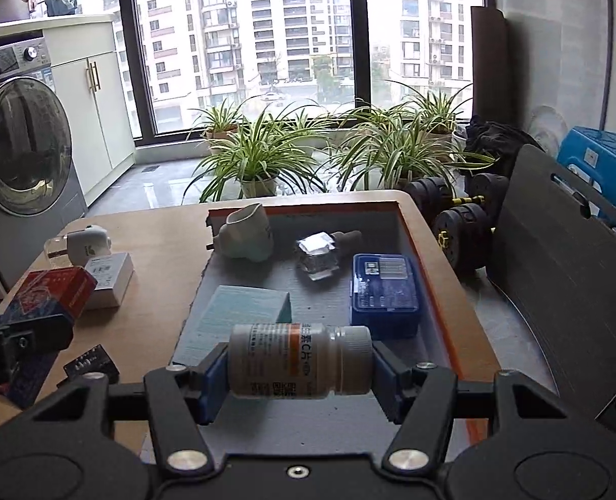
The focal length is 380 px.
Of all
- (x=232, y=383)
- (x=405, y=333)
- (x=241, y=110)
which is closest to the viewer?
(x=232, y=383)

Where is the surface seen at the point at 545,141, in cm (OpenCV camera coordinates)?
(98.9, -45.7, 130.1)

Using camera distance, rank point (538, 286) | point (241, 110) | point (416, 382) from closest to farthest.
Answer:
point (416, 382), point (538, 286), point (241, 110)

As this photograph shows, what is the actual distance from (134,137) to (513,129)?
1933 mm

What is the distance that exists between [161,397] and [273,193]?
4.236 ft

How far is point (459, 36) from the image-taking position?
163.5 centimetres

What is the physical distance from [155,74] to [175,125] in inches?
12.81

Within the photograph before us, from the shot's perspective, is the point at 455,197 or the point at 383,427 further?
the point at 455,197

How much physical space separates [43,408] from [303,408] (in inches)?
8.67

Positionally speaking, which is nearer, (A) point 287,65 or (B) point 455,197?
(B) point 455,197

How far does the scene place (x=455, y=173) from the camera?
1.278m

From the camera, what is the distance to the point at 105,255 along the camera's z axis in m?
0.417

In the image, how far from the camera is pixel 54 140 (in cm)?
113.0

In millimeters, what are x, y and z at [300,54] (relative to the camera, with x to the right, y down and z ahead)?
(-35, -1003, 1755)

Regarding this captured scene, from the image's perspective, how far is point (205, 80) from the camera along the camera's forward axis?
5.998 ft

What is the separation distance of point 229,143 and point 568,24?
1451 millimetres

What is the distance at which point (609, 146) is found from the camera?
22.28 inches

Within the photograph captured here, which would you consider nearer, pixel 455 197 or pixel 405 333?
pixel 405 333

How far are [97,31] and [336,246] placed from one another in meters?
1.813

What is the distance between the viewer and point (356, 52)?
1716 millimetres

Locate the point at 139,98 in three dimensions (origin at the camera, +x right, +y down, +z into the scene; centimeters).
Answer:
(-93.0, -85.0, 183.8)

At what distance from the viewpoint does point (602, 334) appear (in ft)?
1.682

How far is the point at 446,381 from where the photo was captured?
0.279ft
